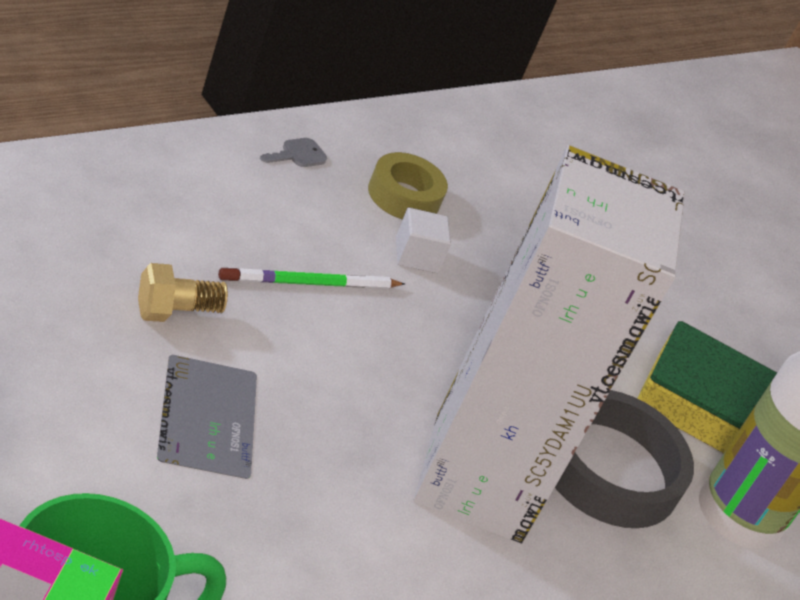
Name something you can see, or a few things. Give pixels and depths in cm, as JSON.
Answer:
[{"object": "box", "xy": [552, 342], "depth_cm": 84.7}, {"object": "pencil", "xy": [307, 278], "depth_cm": 104.5}]

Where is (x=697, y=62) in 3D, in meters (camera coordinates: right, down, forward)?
(0.265, -0.212, 1.444)

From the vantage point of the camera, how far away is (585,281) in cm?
82.0

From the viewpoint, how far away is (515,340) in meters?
0.852

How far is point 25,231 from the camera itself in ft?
3.289

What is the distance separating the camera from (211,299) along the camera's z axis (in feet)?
3.218

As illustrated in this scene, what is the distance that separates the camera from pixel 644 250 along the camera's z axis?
81.4 centimetres

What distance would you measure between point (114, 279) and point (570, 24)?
256.1 cm

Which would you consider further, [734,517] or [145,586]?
[734,517]

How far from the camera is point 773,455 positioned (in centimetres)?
95.6

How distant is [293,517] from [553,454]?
149 millimetres

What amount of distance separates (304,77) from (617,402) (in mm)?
1804

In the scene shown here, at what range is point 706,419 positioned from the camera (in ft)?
3.439

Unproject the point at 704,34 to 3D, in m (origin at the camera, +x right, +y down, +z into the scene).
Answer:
(0.676, -0.590, 3.597)

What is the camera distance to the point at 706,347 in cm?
108.6

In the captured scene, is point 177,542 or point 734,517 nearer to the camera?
point 177,542

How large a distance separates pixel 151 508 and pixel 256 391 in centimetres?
11.8

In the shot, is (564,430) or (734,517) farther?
(734,517)
